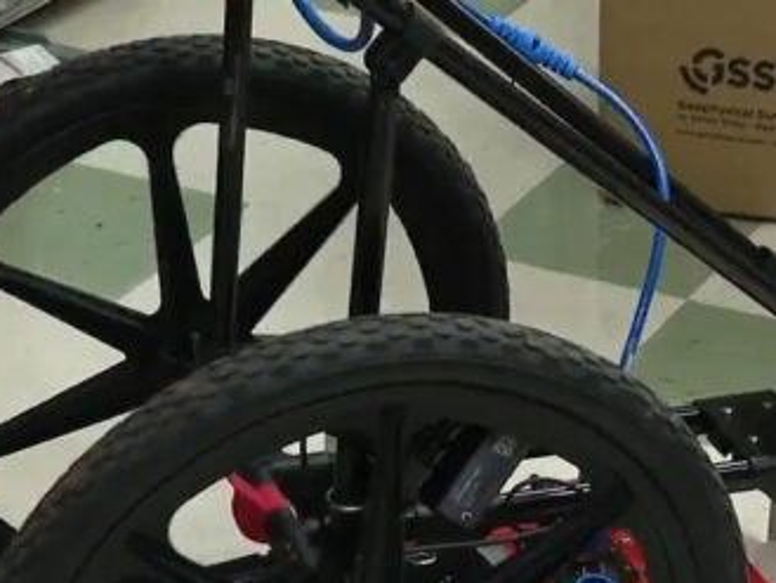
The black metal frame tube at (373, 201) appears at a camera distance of 2.20 metres.
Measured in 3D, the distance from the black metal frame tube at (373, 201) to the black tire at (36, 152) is 0.32 metres.
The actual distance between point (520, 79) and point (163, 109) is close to 0.31 metres.
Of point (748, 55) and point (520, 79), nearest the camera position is point (520, 79).
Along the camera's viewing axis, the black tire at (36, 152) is 2.38 metres out.
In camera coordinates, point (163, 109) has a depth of 2.40 metres.
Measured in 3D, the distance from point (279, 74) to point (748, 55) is 0.85 metres.
